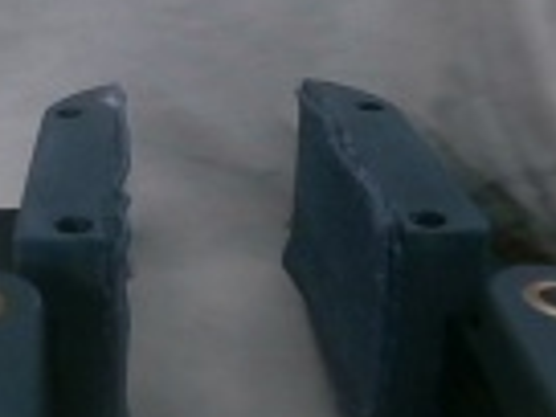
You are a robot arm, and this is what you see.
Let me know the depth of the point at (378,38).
The photo places the point at (378,38) at a depth of 10.8 centimetres.

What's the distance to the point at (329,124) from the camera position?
The point at (329,124) has a depth from the camera of 8.9 centimetres.

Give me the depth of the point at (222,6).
In camera coordinates, the point at (222,6) has a depth of 11.1 centimetres.

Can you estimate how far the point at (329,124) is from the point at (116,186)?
The point at (116,186) and the point at (329,124) sit about 2.2 centimetres from each other.

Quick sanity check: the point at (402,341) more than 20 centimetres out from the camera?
no

